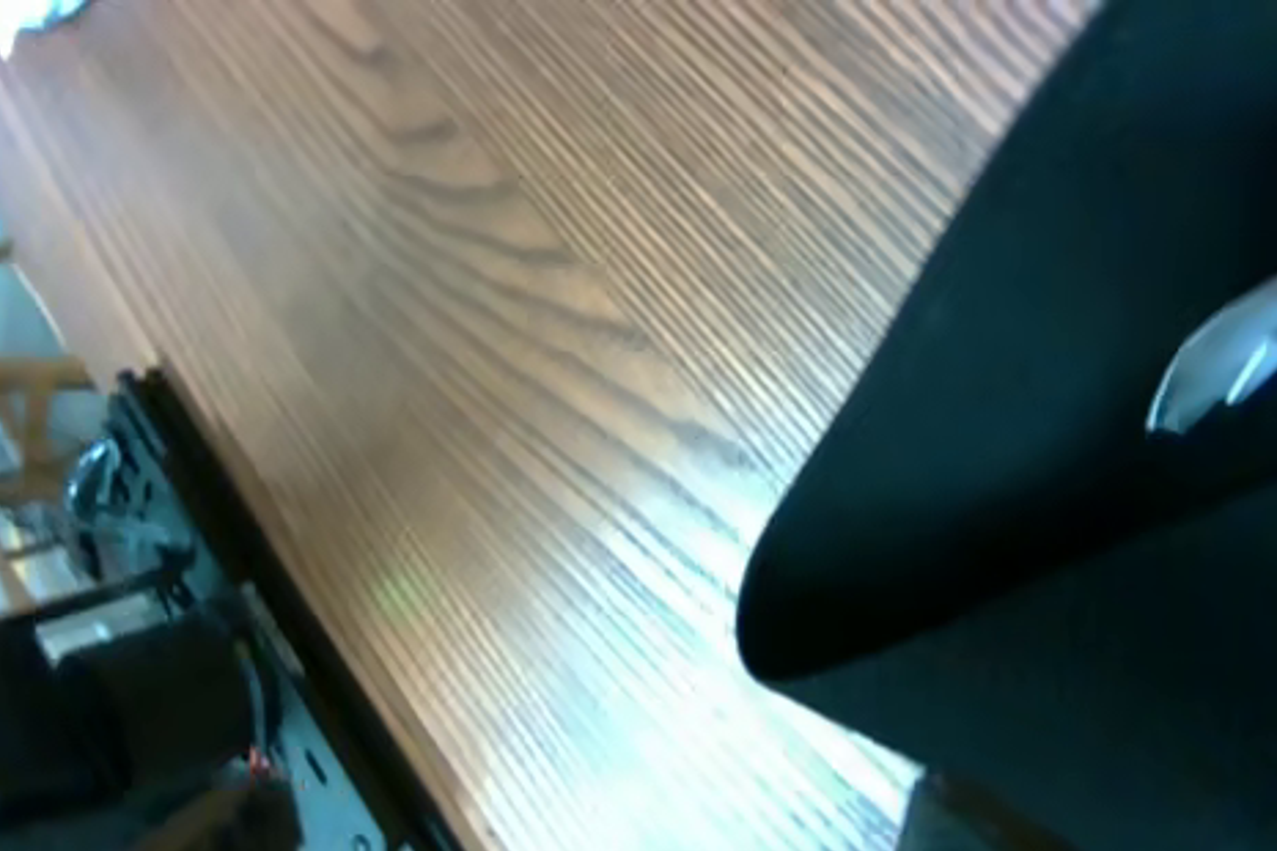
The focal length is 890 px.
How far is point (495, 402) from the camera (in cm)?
28.8
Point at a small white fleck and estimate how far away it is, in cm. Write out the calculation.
Position in the image: (1239, 350)
Edge pixels: (1204, 321), (1265, 382)
Span in pixels = √((1265 - 1204)² + (382 - 321)²) = 86 px
Actual span ≈ 1.5 cm
Depth = focal length · actual span / span in pixels = 890 · 1.5 / 86 = 15.5 cm
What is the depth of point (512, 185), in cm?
26.7
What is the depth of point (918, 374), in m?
0.18
